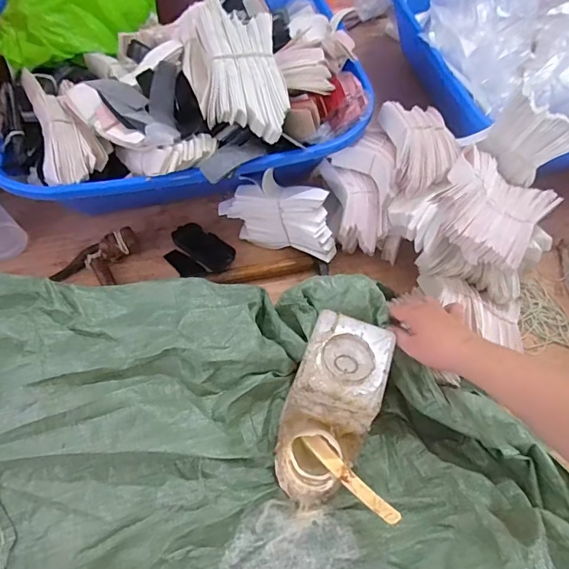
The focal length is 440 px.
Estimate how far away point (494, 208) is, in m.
0.588
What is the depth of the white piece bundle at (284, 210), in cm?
71.6
